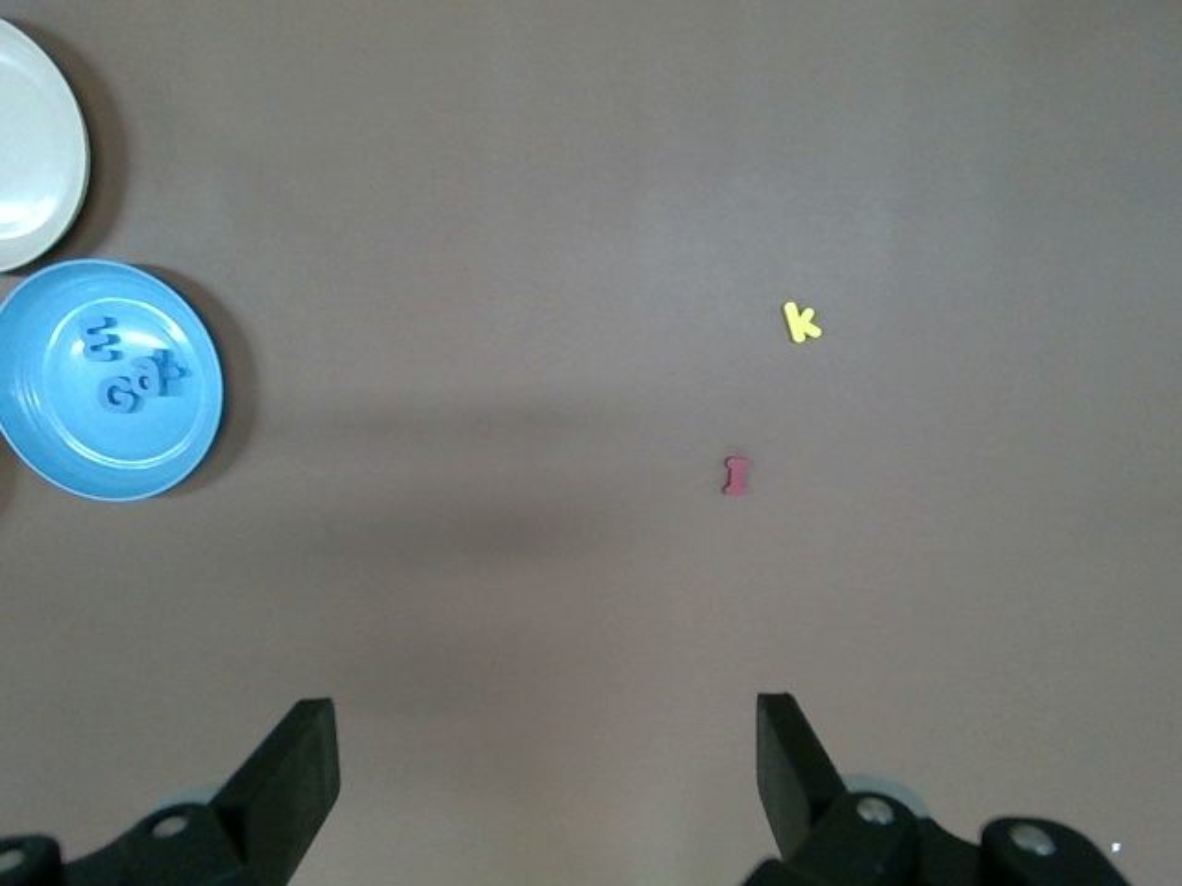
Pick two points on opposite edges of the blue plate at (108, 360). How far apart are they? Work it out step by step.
Actual span: about 19.6 cm
Edge pixels: (111, 263), (111, 499)
Span in pixels = 499 - 263 = 236 px
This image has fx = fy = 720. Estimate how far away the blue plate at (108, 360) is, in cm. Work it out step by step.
Distance = focal length * actual span / span in pixels = 720 * 19.6 / 236 = 59.8 cm
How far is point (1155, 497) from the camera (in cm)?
58.7
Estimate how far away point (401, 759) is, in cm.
65.2
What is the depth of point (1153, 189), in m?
0.547
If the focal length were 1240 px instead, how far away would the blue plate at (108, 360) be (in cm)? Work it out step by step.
Distance = focal length * actual span / span in pixels = 1240 * 19.6 / 236 = 103.0 cm
